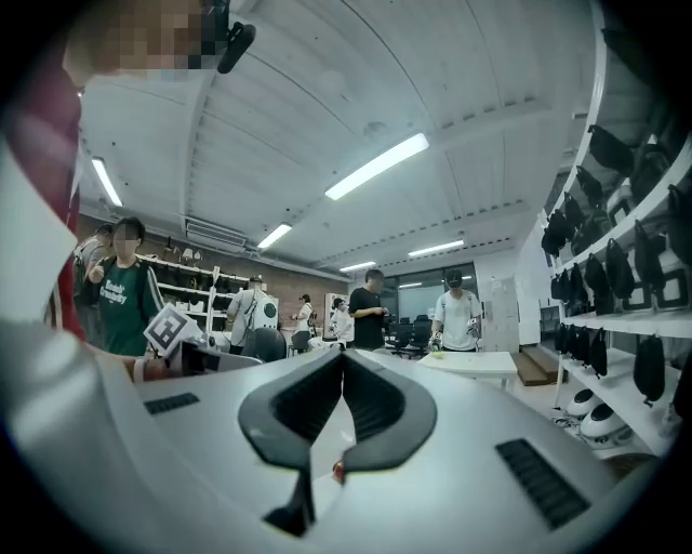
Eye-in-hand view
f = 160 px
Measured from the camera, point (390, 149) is 118.8 cm away.
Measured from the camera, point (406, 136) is 107.7 cm away.
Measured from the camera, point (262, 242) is 299.8 cm away.
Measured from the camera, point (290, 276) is 479.7 cm away.
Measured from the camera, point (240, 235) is 326.2 cm away.
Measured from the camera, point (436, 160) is 158.2 cm away.
